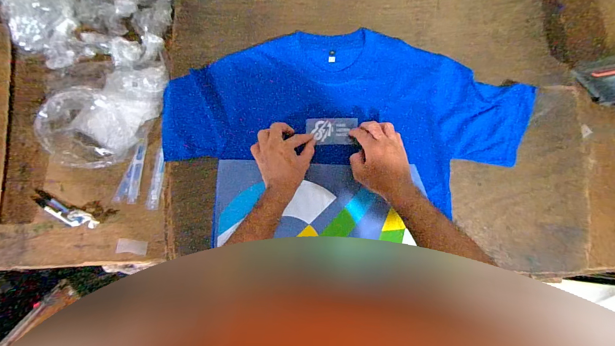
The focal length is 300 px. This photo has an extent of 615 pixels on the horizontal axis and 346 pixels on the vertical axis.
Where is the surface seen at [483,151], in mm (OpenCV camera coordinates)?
(335, -41, 564)

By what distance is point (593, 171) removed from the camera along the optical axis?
0.546 metres

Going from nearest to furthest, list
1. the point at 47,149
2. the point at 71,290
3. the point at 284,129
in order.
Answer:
1. the point at 284,129
2. the point at 47,149
3. the point at 71,290

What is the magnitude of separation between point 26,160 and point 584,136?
112.6cm

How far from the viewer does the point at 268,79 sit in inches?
23.62

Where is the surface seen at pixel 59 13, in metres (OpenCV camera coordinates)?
(-0.522, -0.336, 0.625)

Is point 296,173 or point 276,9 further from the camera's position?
point 276,9

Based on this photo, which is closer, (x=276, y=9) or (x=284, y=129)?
(x=284, y=129)

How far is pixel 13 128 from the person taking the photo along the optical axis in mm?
632

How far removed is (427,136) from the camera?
1.881ft

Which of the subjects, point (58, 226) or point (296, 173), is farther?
point (58, 226)

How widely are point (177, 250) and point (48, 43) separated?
531mm

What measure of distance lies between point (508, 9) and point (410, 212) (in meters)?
0.477

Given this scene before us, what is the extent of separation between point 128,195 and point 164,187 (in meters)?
0.088

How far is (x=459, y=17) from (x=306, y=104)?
1.160 ft

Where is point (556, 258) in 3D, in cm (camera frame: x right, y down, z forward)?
(45.8, 15.6, 54.5)

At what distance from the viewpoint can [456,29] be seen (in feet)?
1.946

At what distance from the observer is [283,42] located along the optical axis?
0.599 meters

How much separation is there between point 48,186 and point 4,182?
76 millimetres

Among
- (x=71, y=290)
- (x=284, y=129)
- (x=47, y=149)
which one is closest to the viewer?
(x=284, y=129)

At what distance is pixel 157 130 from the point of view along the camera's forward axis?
649mm

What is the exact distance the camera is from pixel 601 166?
545mm

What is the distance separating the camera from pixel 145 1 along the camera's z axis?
64.9 cm
